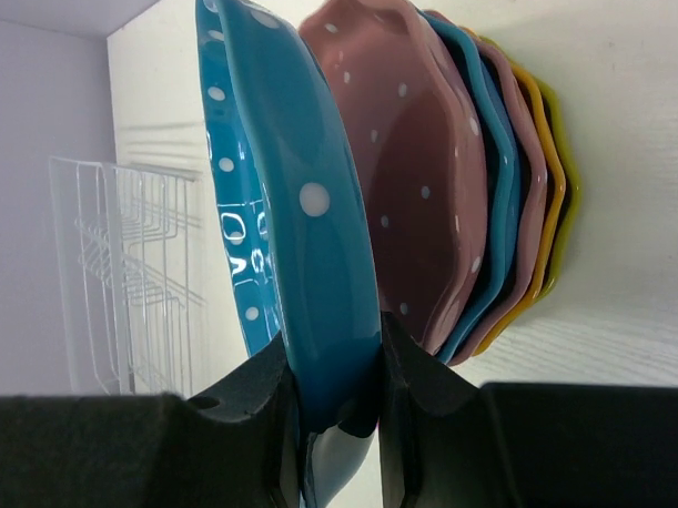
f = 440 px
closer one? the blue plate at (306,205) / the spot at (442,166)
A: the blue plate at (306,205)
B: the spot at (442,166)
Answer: A
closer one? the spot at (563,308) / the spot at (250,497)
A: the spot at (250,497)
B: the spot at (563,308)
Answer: A
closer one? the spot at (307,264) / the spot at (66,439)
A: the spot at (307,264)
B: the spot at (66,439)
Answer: B
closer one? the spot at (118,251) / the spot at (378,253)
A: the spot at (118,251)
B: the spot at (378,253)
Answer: B
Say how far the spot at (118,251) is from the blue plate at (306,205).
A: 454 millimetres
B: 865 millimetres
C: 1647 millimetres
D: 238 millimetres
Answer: B
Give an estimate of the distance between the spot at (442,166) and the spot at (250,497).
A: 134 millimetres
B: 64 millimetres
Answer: A
